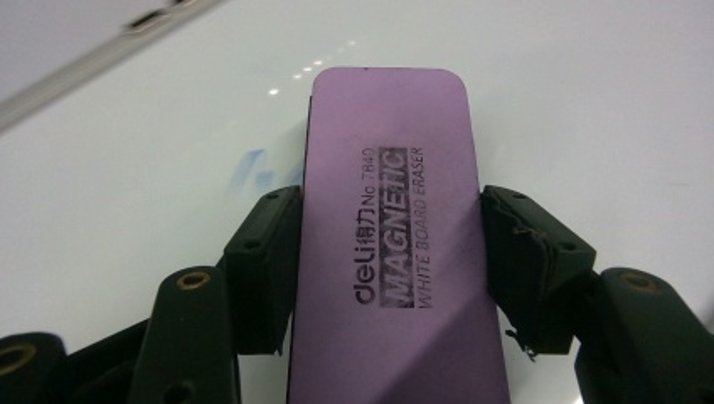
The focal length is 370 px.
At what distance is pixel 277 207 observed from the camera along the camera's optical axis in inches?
3.37

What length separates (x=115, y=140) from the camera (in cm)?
15.7

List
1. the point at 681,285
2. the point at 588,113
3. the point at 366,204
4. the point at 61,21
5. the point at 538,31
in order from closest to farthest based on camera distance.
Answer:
the point at 366,204
the point at 681,285
the point at 588,113
the point at 538,31
the point at 61,21

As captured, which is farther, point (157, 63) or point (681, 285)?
point (157, 63)

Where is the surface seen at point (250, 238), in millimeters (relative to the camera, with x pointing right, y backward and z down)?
(-22, -73, 7)

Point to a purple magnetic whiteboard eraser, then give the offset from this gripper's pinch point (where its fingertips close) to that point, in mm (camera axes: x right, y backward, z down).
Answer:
[391,244], offset (-1, 26, 3)

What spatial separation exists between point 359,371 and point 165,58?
6.75 inches

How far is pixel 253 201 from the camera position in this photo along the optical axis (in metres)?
0.14

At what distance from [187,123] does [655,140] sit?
190 millimetres

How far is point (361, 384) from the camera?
0.07 metres

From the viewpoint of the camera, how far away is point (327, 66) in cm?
16.6

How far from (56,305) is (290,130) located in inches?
4.19

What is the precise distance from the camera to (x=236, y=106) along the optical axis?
0.16 meters

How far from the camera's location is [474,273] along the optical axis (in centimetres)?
8.5

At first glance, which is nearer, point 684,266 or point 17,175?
point 684,266

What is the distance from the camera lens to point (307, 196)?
0.09 meters

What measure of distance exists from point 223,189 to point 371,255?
0.08 m

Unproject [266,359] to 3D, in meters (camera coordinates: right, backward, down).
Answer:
(-0.027, -0.111, 0.048)
